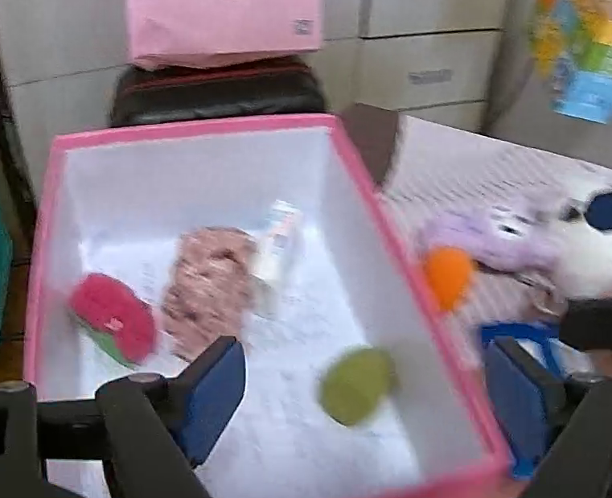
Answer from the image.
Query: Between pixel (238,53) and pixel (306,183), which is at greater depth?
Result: pixel (238,53)
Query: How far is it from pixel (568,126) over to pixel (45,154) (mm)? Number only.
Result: 1041
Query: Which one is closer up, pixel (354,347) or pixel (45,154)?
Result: pixel (354,347)
